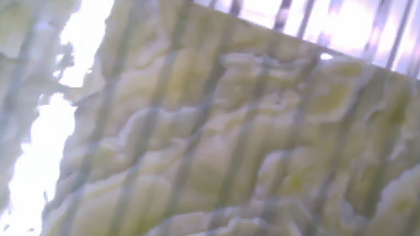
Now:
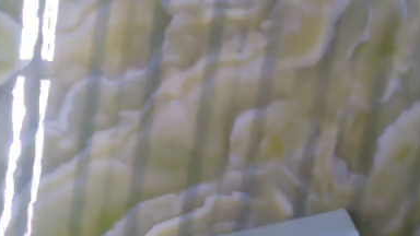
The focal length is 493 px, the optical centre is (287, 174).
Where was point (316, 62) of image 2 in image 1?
[338, 121]
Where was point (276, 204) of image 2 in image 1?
[289, 233]
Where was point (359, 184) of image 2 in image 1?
[362, 225]
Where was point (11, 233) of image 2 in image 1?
[58, 227]
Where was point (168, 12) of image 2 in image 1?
[224, 66]
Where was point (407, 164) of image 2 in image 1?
[404, 215]
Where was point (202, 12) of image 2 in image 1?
[251, 69]
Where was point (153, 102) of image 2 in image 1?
[200, 134]
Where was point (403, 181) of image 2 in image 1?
[399, 229]
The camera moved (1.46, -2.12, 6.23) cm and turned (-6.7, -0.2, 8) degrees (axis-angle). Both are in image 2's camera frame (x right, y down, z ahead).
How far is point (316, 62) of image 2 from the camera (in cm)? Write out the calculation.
In image 1: (338, 121)
Lens distortion: small
Corrected for the turn = (338, 121) rotated by (6.7, 0.2, -8) degrees = (329, 55)
Parallax in x = 329 - 316 = 13 px
Pixels from centre = 329 - 287 = 42 px
Depth = (focal length * move right - pixels from centre * move ahead) / parallax = (493 * 1.46 - 42 * 6.23) / 13 = (719.78 - 261.66) / 13 = 458.12 / 13 = 35.2 cm
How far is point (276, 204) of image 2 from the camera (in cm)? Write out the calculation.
In image 1: (289, 233)
Lens distortion: small
Corrected for the turn = (289, 233) rotated by (6.7, 0.2, -8) degrees = (295, 174)
Parallax in y = 174 - 204 = -30 px
Pixels from centre = 174 - 174 = 0 px
Depth = (focal length * move down - pixels from centre * move ahead) / parallax = (493 * (-2.12) - 0 * 6.23) / (-30) = (-1045.16 - 0) / (-30) = -1045.16 / (-30) = 34.8 cm
